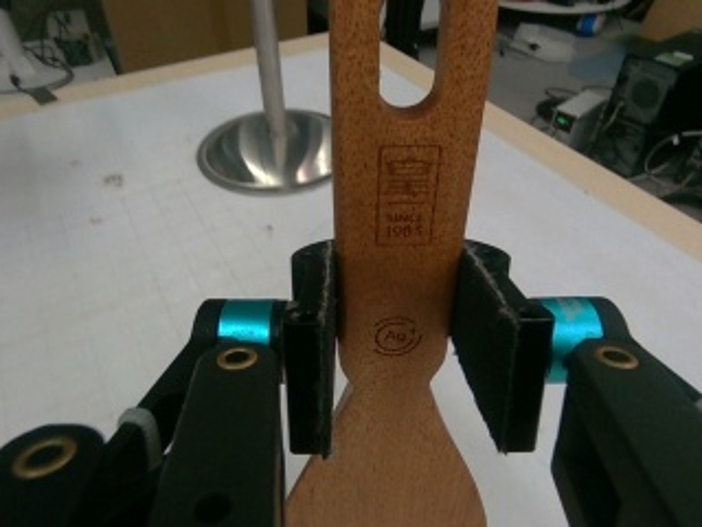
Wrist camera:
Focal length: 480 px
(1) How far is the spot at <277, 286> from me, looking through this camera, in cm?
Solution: 31.7 centimeters.
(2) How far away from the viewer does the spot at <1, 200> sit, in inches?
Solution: 15.2 inches.
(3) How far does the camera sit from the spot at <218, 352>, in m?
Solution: 0.070 meters.
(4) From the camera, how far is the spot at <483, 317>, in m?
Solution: 0.083 meters.
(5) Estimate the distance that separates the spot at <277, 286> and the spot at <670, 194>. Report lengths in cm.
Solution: 154.4 centimeters.
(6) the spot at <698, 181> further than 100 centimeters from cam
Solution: Yep.
